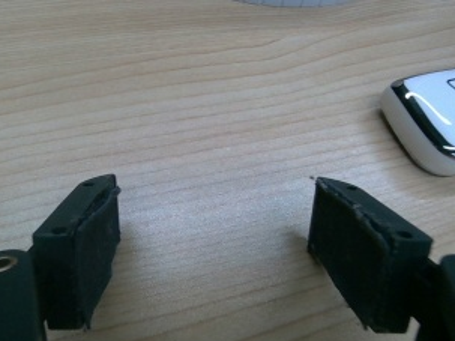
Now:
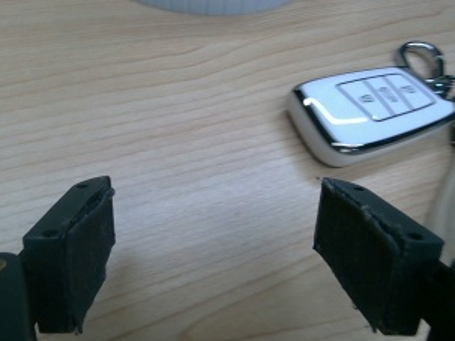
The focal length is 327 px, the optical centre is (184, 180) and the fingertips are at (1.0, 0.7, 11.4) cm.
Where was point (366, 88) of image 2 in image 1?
out of view
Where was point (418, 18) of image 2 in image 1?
out of view
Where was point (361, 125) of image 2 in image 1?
out of view
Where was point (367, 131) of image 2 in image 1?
out of view
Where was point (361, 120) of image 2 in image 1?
out of view
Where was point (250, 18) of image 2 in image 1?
[329, 11]
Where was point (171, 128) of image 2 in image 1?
[250, 124]
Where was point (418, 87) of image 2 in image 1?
out of view
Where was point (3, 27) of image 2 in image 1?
[71, 16]
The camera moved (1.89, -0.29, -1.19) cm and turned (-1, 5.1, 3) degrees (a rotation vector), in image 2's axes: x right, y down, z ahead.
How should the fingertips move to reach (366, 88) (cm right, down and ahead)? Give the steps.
Match in image 1: out of view, so can't triangulate
Estimated depth ≈ 14.1 cm
Right of the camera = (x − centre x) × depth / focal length = (366 − 184) × 14.1 / 327 = 7.8 cm
Down from the camera = (y − centre y) × depth / focal length = (88 − 180) × 14.1 / 327 = -4.0 cm
From the fingertips = (right, down, depth) − fingertips = (7.8, -4.0, 14.1) − (1.0, 0.7, 11.4) = (6.8, -4.7, 2.7) cm
If I closed now, would that point be between the fingertips? no
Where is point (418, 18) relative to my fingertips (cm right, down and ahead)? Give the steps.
Match in image 1: out of view, so can't triangulate
Estimated depth ≈ 19.7 cm
Right of the camera ≈ 14.2 cm
Down from the camera ≈ -9.9 cm
From the fingertips = (right, down, depth) − fingertips = (14.2, -9.9, 19.7) − (1.0, 0.7, 11.4) = (13.2, -10.6, 8.3) cm
If I closed now, would that point be between the fingertips? no
